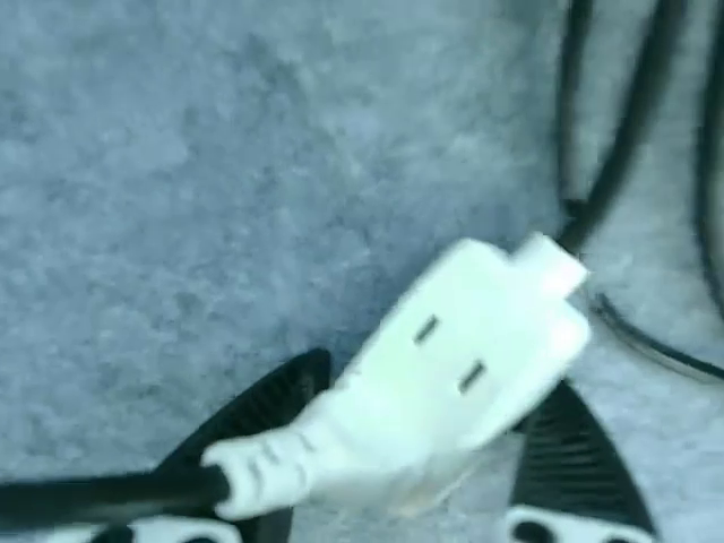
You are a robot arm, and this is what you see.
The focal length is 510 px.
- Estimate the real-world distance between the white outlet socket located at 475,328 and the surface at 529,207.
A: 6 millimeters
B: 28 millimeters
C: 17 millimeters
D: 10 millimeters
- B
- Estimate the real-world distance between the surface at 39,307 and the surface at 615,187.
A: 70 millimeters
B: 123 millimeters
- B
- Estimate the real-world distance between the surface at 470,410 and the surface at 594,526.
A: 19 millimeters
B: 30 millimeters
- B
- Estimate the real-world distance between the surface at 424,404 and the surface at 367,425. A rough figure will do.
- 13 millimeters
